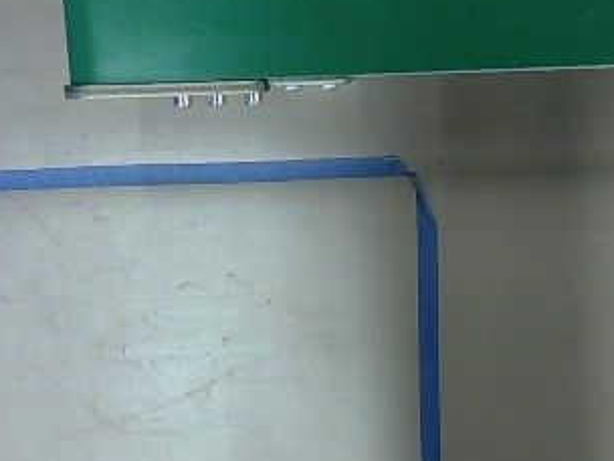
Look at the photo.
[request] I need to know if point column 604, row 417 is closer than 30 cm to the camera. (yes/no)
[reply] no
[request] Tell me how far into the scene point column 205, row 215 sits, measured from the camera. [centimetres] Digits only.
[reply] 45.5
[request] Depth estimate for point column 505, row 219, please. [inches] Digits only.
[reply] 17.7
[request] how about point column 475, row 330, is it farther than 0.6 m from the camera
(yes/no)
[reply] no
